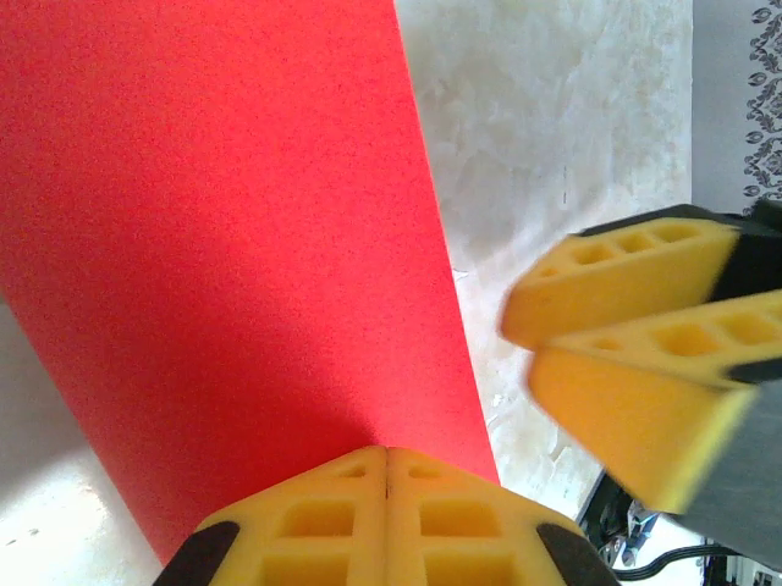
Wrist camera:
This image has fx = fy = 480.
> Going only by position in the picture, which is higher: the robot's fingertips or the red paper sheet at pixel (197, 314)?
the red paper sheet at pixel (197, 314)
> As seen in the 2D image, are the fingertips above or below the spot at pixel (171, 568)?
above
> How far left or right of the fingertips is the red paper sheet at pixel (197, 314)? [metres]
left 0.04 metres
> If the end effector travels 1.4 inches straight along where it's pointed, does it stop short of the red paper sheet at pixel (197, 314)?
no
